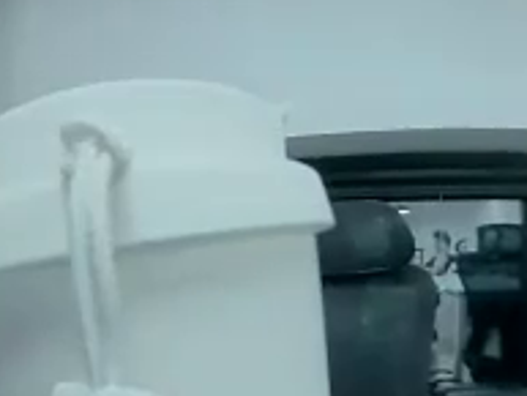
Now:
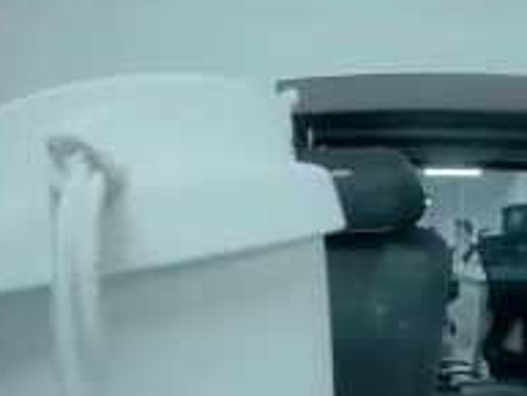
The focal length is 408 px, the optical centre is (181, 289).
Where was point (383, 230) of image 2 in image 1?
[375, 270]
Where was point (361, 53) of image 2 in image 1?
[354, 110]
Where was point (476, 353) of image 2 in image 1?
[458, 360]
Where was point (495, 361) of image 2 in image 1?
[476, 367]
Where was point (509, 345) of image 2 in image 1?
[487, 352]
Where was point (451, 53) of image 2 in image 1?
[431, 108]
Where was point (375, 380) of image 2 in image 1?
[377, 391]
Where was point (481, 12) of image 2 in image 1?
[457, 70]
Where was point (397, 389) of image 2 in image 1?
out of view
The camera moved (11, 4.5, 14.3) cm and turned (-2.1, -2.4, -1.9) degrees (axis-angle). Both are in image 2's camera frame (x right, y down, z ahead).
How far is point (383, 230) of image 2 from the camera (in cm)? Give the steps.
In image 1: (375, 270)
Lens distortion: too large to triangulate
Depth by eye ~ 67.7 cm
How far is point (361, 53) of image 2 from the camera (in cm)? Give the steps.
In image 1: (354, 110)
Lens distortion: too large to triangulate
Depth by eye ~ 85.1 cm
